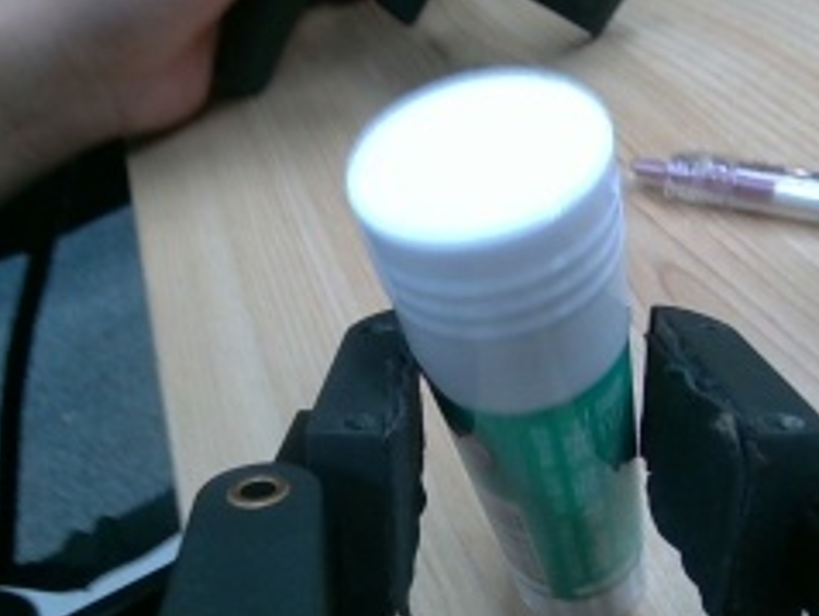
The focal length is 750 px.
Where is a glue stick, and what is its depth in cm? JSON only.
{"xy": [521, 215], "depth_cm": 5.6}
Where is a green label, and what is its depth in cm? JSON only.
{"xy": [548, 459], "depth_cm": 7.8}
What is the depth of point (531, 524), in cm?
8.8
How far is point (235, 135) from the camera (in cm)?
26.9
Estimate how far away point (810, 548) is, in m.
0.072
